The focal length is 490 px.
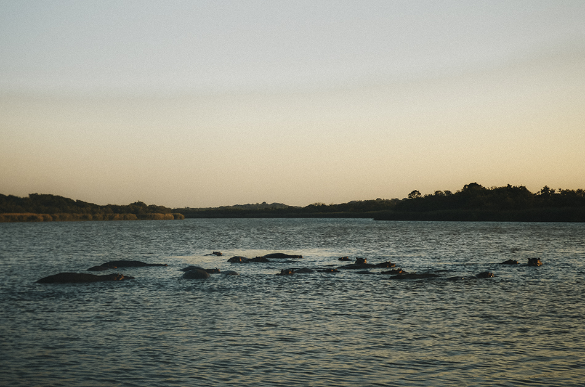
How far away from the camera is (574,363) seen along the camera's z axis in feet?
43.5

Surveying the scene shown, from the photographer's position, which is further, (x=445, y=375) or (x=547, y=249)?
(x=547, y=249)

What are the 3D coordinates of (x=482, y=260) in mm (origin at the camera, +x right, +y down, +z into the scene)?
(17464, 6142, 44812)

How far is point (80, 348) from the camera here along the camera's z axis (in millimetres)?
15180

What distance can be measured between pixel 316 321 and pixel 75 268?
29.5m

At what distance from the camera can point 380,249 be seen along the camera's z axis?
61.4 m

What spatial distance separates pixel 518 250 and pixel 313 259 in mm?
24378

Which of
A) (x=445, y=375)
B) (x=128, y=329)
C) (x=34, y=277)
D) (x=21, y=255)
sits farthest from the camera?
(x=21, y=255)

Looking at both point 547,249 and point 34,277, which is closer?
point 34,277

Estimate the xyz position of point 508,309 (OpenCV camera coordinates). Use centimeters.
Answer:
(940, 501, 2117)

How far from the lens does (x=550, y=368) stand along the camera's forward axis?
1284 centimetres

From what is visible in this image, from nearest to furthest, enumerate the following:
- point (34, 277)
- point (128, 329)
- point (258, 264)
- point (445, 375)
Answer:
point (445, 375), point (128, 329), point (34, 277), point (258, 264)

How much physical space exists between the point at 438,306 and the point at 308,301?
6.02m

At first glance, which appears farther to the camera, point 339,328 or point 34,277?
point 34,277

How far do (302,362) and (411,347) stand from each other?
3.70 m

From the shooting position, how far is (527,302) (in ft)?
74.1

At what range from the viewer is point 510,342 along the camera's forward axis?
15.5 meters

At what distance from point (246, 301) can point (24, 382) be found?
1232 cm

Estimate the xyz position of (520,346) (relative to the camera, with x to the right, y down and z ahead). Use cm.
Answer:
(702, 472, 1503)

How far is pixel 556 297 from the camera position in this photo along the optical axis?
77.8 feet

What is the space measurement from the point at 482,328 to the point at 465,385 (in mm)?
6399

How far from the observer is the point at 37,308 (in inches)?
854

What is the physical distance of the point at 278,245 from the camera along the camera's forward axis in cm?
7338
